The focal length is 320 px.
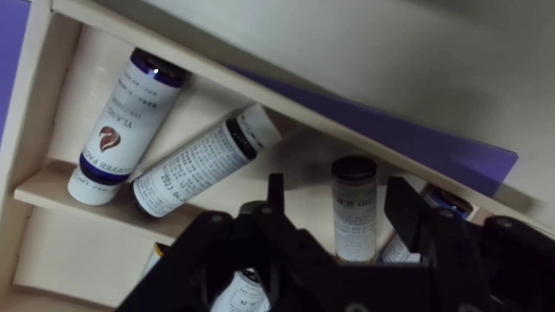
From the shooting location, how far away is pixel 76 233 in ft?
0.593

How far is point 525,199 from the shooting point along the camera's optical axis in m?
0.212

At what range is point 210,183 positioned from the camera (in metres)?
0.156

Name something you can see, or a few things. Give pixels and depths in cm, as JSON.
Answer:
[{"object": "divider", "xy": [43, 188], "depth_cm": 15.2}]

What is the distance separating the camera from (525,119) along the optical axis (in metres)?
0.188

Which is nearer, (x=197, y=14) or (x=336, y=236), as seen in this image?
(x=197, y=14)

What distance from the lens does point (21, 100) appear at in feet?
0.417

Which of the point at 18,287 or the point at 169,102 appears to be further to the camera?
the point at 18,287

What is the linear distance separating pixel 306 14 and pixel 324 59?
0.023m

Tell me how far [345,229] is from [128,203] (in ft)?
0.386

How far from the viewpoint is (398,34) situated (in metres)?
0.160

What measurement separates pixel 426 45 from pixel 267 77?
83 millimetres

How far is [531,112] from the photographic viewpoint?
18.6 centimetres

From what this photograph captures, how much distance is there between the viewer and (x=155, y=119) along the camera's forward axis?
14.3 cm

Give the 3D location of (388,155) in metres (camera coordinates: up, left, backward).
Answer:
(0.001, -0.055, -0.160)

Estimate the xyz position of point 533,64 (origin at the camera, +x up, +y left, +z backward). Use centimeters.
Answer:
(5.1, -13.9, -17.5)

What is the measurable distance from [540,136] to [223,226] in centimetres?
20.0

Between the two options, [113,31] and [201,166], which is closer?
[113,31]
